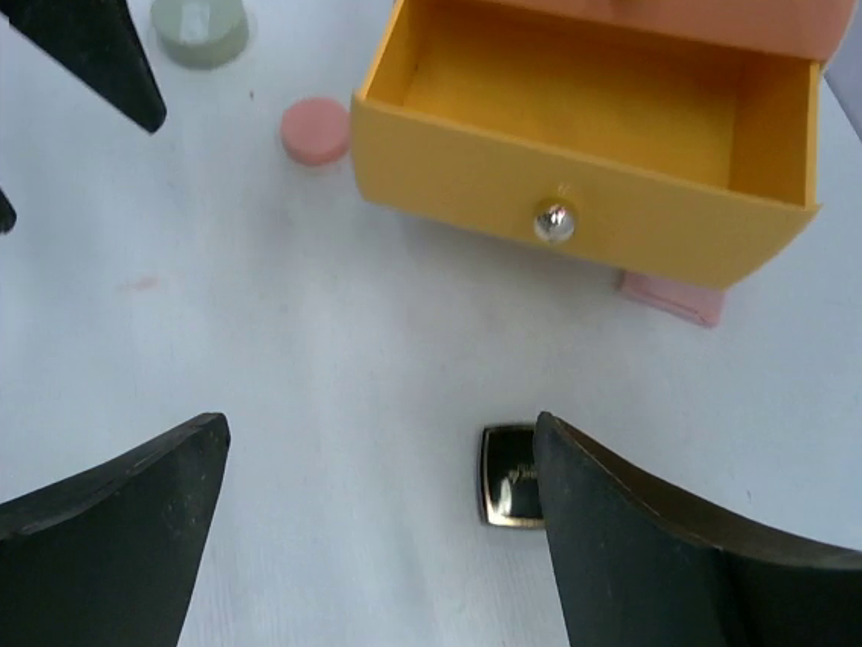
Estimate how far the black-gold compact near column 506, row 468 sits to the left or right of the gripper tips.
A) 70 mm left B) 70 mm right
B
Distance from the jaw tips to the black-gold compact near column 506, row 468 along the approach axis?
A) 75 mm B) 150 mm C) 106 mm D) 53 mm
C
